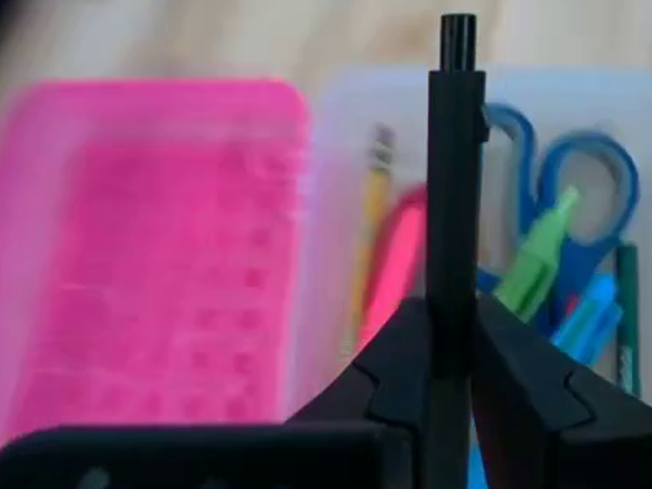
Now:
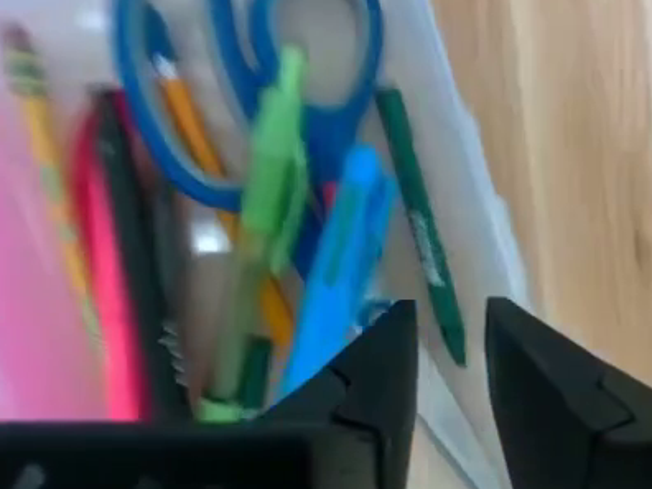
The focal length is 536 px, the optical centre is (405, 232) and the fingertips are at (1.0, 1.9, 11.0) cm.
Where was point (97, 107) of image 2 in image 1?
[415, 194]
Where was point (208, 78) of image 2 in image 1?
[498, 197]
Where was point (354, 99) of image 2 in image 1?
[603, 242]
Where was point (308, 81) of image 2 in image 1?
[569, 221]
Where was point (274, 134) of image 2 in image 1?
[541, 241]
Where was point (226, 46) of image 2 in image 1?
[521, 179]
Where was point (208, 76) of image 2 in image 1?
[499, 196]
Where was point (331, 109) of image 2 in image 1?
[584, 244]
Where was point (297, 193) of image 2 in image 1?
[542, 292]
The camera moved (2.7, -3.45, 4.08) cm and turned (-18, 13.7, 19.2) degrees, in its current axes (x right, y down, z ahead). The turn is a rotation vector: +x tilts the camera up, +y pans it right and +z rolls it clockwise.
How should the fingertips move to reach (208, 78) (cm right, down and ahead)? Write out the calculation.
In image 1: (498, 197)
Lens distortion: small
Corrected for the turn = (498, 197) rotated by (18, -13.7, -19.2) degrees = (325, 13)
Disparity in x = 325 − 208 = 117 px
Pixels from centre = 325 − 405 = -80 px
Depth = (focal length × move right − pixels from centre × move ahead) / disparity = (536 × 2.7 − (-80) × 4.08) / 117 = (1447.2 − (-326.4)) / 117 = 1773.6 / 117 = 15.2 cm
Right of the camera = (x − centre x) × depth / focal length = (208 − 405) × 15.2 / 536 = -5.6 cm
Down from the camera = (y − centre y) × depth / focal length = (78 − 232) × 15.2 / 536 = -4.4 cm
Offset = (right, down, depth) − fingertips = (-5.6, -4.4, 15.2) − (1.0, 1.9, 11.0) = (-6.6, -6.3, 4.2) cm
Between the fingers? no
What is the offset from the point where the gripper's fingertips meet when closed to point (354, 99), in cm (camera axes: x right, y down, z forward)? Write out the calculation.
In image 1: (603, 242)
Lens distortion: small
Corrected for the turn = (603, 242) rotated by (18, -13.7, -19.2) degrees = (439, 29)
Disparity in x = 439 − 354 = 85 px
Pixels from centre = 439 − 405 = 34 px
Depth = (focal length × move right − pixels from centre × move ahead) / disparity = (536 × 2.7 − 34 × 4.08) / 85 = (1447.2 − 138.72) / 85 = 1308.48 / 85 = 15.4 cm
Right of the camera = (x − centre x) × depth / focal length = (354 − 405) × 15.4 / 536 = -1.5 cm
Down from the camera = (y − centre y) × depth / focal length = (99 − 232) × 15.4 / 536 = -3.8 cm
Offset = (right, down, depth) − fingertips = (-1.5, -3.8, 15.4) − (1.0, 1.9, 11.0) = (-2.5, -5.7, 4.4) cm
Between the fingers? no
